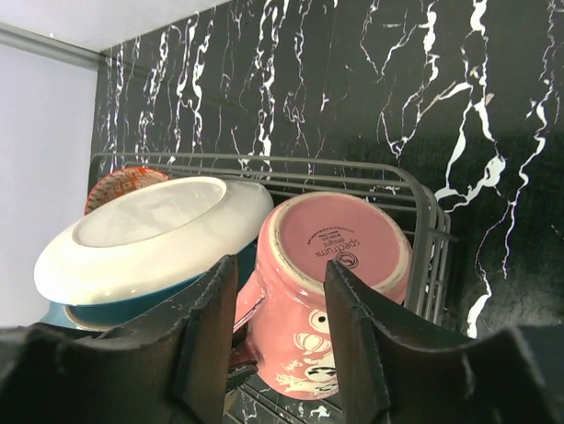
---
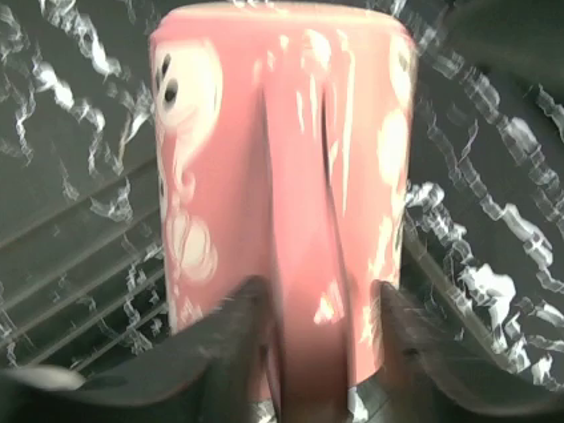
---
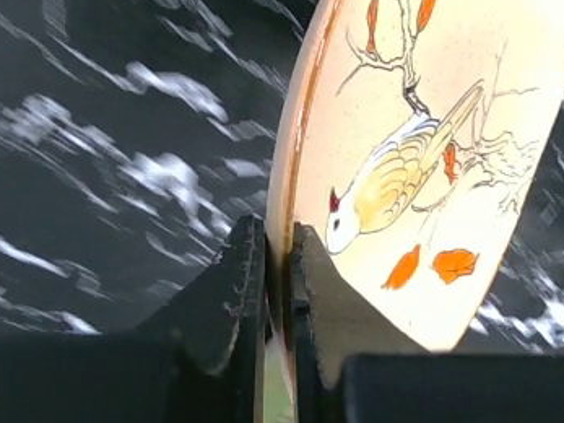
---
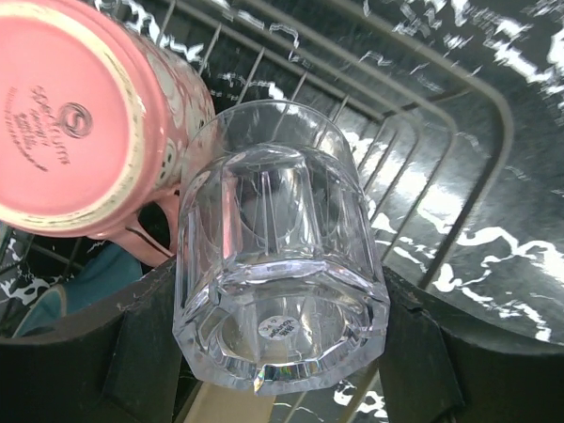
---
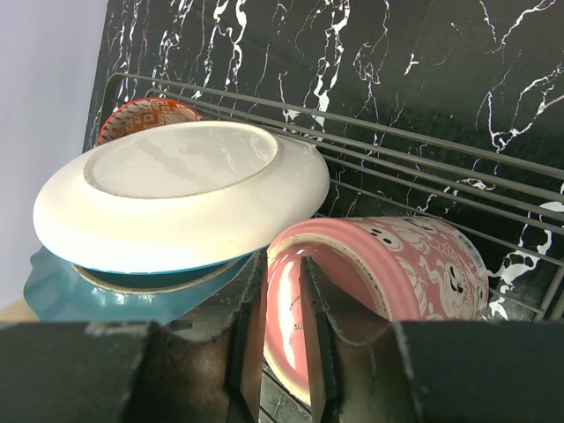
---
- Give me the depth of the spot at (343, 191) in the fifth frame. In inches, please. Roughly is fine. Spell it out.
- twelve inches
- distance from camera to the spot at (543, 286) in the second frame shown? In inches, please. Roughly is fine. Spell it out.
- fourteen inches
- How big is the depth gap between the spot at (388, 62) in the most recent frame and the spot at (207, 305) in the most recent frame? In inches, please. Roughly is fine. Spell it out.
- seven inches
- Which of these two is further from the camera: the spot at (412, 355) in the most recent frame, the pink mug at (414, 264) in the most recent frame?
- the pink mug at (414, 264) in the most recent frame
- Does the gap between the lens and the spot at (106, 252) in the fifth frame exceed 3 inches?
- yes
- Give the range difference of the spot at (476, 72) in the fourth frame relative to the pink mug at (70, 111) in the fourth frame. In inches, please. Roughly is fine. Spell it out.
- five inches
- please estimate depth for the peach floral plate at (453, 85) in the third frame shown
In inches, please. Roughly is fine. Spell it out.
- eight inches
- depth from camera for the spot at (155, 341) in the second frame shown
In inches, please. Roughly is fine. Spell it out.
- twelve inches
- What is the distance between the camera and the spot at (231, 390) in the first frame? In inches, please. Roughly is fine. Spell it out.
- nine inches
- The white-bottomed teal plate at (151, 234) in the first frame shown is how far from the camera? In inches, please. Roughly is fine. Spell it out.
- eleven inches
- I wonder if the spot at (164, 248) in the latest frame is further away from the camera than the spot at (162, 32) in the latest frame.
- no
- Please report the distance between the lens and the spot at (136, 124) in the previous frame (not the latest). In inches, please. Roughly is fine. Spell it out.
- five inches
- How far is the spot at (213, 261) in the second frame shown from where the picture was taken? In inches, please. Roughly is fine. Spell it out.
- six inches
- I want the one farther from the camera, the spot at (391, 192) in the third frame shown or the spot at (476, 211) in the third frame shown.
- the spot at (476, 211) in the third frame shown
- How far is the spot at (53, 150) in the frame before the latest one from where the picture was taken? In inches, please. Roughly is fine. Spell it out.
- five inches
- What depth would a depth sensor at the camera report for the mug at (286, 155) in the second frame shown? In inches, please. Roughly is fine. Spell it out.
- five inches
